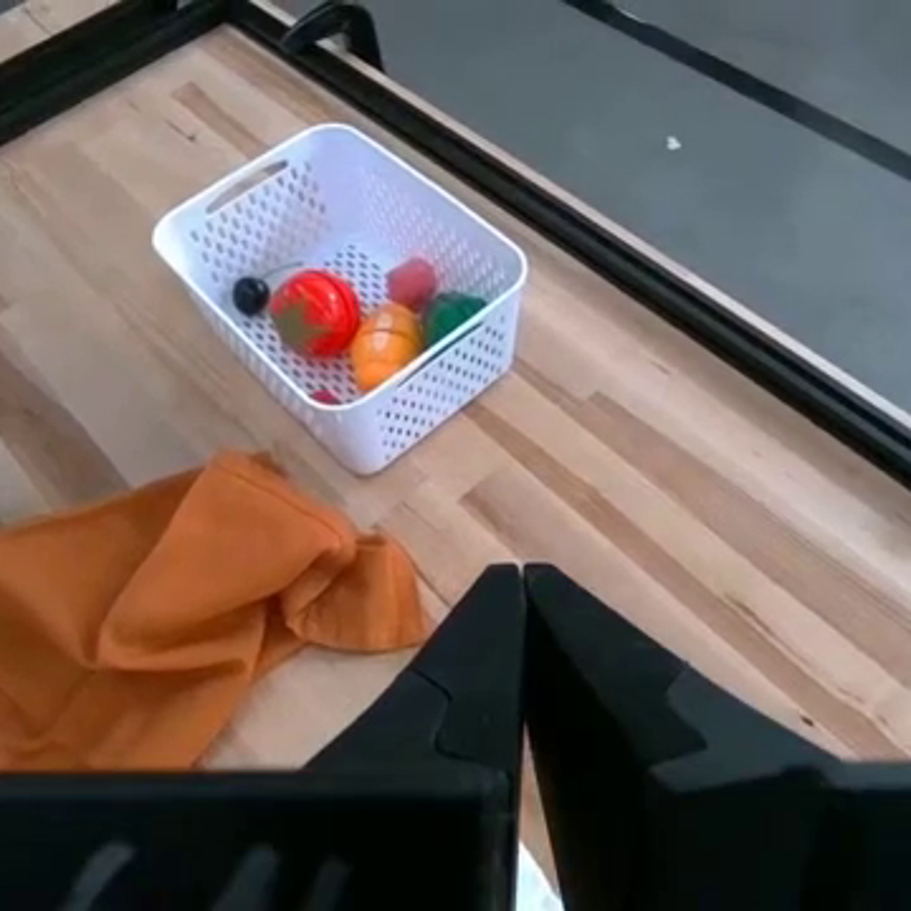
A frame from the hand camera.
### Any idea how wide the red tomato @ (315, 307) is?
Approx. 5.4 centimetres.

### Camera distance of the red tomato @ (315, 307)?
Approx. 49.3 centimetres.

